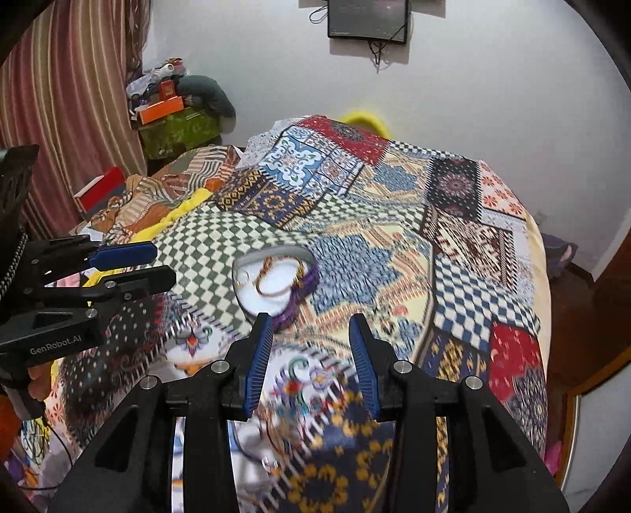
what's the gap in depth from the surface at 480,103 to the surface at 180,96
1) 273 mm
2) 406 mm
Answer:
1
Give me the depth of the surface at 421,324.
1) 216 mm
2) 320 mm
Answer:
1
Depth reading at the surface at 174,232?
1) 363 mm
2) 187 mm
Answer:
1
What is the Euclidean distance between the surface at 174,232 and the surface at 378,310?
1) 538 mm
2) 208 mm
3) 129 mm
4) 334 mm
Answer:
4
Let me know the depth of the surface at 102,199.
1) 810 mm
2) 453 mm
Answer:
1
